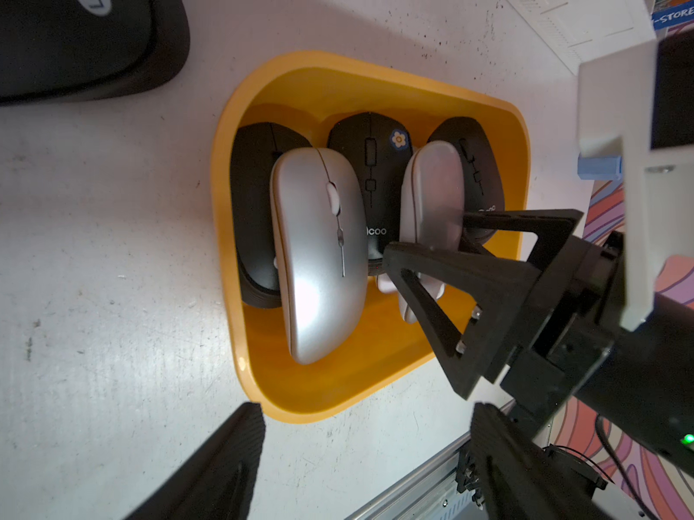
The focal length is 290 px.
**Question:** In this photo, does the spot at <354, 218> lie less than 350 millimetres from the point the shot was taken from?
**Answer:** Yes

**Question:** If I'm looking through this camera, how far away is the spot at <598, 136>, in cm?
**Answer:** Roughly 9 centimetres

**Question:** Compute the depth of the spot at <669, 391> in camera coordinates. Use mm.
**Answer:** Roughly 105 millimetres

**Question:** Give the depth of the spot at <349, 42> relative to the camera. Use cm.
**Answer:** Roughly 19 centimetres

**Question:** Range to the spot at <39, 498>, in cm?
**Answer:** Roughly 15 centimetres

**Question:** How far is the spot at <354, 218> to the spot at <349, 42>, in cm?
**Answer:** Roughly 12 centimetres

